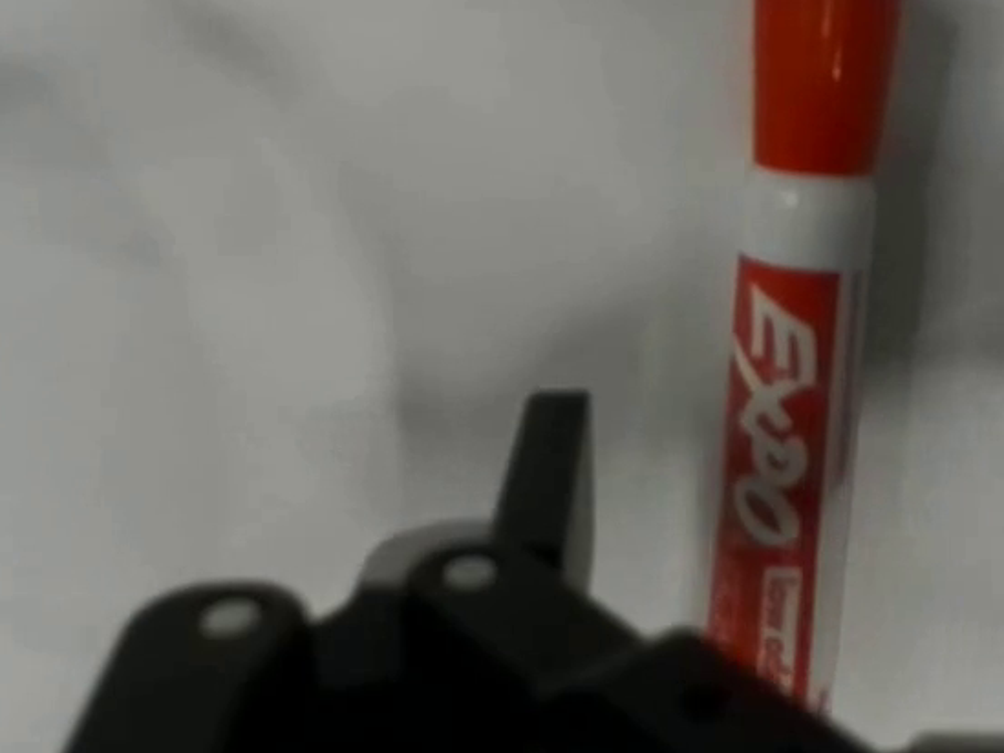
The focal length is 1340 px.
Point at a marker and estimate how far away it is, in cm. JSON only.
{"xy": [820, 11], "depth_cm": 15.8}
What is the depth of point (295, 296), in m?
0.179
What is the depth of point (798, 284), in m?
0.165
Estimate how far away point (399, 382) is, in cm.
18.3
